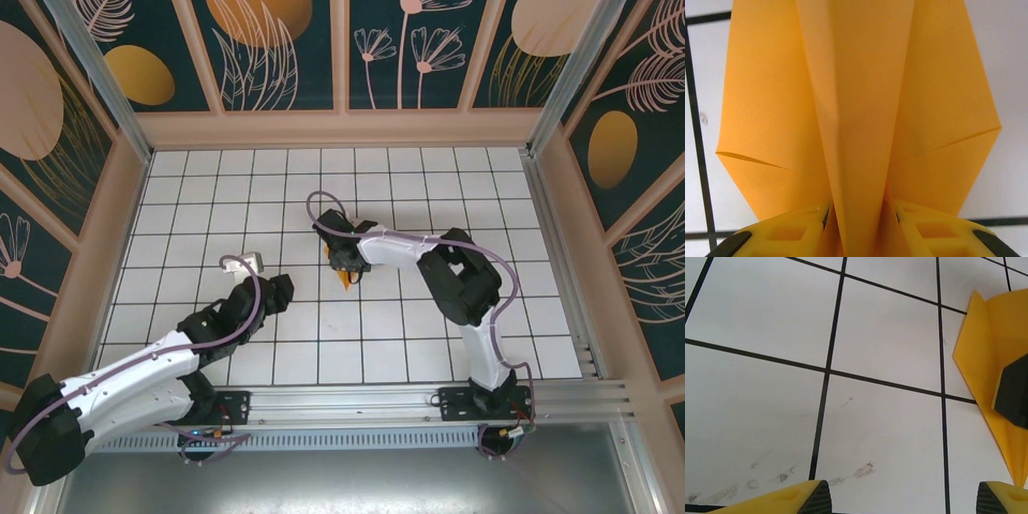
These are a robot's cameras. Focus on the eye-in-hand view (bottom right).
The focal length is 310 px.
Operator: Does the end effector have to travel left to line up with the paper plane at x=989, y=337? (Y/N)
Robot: N
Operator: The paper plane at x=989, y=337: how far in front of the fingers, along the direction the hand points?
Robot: The gripper's remaining advance to be level with the paper plane at x=989, y=337 is 23.8 cm.
